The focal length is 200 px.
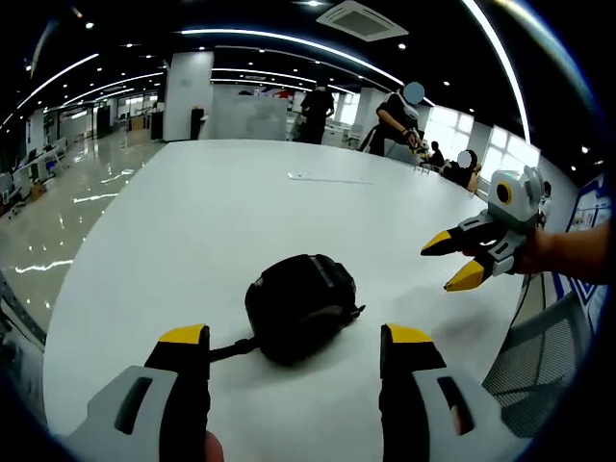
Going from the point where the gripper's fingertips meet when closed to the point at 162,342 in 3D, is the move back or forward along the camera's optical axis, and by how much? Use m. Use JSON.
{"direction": "back", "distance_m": 0.043}

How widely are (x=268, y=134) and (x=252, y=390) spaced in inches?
44.42

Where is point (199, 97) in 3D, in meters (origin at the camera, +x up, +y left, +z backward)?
(2.567, 1.961, -2.825)

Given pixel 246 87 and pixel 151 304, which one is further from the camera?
pixel 246 87

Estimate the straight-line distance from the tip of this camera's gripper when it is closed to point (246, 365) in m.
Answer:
0.078

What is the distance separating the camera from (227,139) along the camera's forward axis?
3.069 ft

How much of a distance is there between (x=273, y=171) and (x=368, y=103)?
20.267ft

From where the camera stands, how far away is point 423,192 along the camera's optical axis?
0.757m

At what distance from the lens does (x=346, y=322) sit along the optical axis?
0.594 ft

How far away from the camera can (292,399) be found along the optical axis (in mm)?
122

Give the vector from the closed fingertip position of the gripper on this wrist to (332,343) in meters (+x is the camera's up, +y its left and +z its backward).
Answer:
(-0.046, -0.024, -0.059)

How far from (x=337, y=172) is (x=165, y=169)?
0.551 meters

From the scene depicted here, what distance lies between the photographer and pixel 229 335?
0.530ft

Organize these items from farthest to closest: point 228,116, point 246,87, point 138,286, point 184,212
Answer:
point 246,87, point 228,116, point 184,212, point 138,286

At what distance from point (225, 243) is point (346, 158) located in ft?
2.774

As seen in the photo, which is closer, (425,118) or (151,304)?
(151,304)

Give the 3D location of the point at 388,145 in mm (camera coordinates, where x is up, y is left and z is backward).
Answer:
(685, -654, -1379)

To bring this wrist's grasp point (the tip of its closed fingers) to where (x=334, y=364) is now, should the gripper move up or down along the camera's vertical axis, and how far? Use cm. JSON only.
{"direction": "down", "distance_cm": 5.9}

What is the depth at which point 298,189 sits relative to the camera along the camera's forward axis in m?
0.474

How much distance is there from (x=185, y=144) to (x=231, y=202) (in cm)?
65.4

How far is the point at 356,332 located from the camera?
0.616ft

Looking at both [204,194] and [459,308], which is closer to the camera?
[459,308]

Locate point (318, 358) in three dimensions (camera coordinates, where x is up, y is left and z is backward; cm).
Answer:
(-11.2, -1.3, -15.9)

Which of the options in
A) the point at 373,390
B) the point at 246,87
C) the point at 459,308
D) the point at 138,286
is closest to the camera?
the point at 373,390

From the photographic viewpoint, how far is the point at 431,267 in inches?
12.10

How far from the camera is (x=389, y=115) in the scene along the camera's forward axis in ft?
4.098

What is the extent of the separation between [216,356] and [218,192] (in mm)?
332
